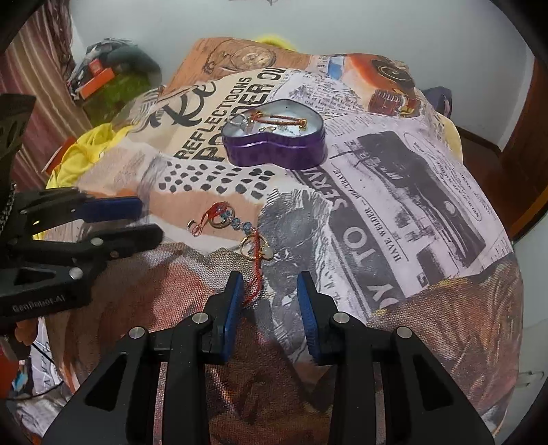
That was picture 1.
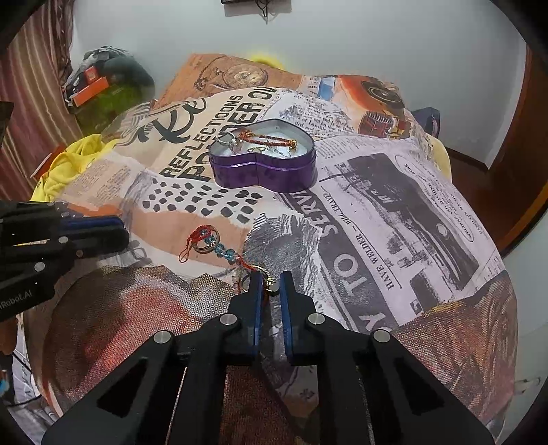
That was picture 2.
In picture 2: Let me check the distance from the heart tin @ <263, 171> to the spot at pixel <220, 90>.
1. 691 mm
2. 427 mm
2
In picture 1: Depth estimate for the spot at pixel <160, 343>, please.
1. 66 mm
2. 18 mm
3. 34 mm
1
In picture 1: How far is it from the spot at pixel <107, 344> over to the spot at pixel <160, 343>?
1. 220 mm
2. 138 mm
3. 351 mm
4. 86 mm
4
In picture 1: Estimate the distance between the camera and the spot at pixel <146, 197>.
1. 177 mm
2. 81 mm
1
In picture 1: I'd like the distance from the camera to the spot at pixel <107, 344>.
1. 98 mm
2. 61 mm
1
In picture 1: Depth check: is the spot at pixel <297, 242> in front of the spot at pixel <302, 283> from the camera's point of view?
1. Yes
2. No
2
